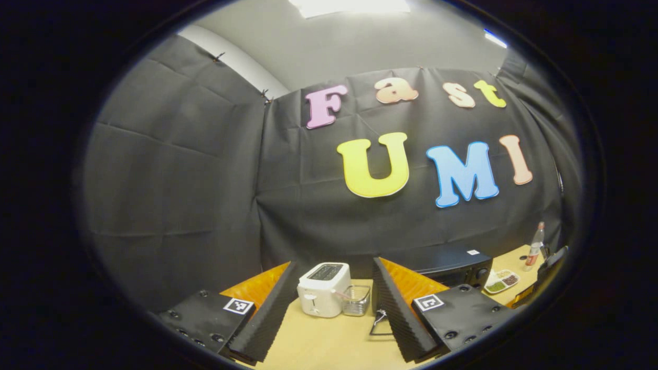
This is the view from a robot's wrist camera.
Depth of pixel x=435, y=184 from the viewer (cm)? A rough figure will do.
Pixel x=435, y=184 has a depth from the camera of 64 cm.
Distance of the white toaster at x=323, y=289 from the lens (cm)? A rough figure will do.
From the viewpoint of this photo, the white toaster at x=323, y=289 is 39 cm away.
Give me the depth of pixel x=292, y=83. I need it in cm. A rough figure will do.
The image puts pixel x=292, y=83 at a depth of 257 cm.
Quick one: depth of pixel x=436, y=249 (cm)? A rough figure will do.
The depth of pixel x=436, y=249 is 56 cm.
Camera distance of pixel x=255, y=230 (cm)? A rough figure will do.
Pixel x=255, y=230 sits 83 cm from the camera.
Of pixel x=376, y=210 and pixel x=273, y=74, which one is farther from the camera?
Looking at pixel x=273, y=74 and pixel x=376, y=210, the one further back is pixel x=273, y=74.
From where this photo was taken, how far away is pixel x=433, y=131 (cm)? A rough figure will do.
The scene depth at pixel x=433, y=131 is 70 cm.
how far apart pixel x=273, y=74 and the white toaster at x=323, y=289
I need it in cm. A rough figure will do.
The direct distance between pixel x=273, y=74 and the white toaster at x=323, y=289 works out to 340 cm.
